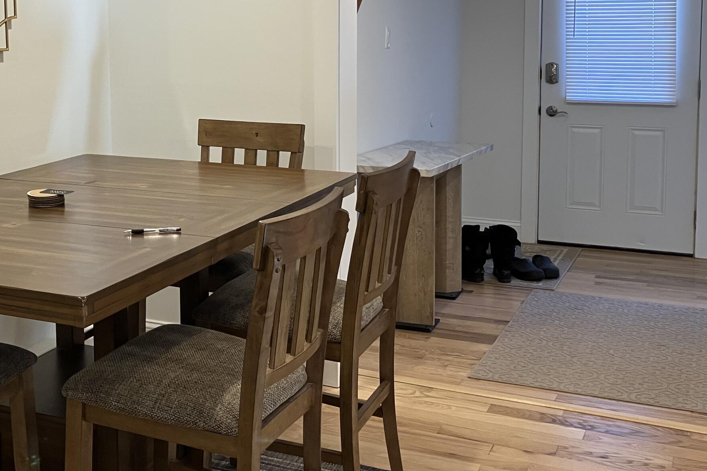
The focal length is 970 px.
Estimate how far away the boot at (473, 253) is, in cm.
554.3
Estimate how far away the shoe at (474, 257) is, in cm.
554.3
